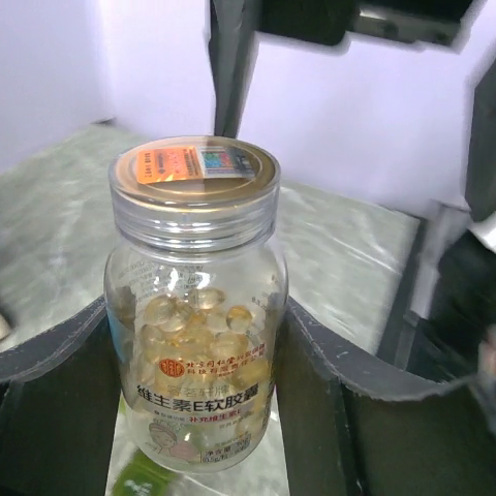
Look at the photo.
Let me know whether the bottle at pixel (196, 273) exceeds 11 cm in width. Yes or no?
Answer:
No
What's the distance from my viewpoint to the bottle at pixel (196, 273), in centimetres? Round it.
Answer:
9
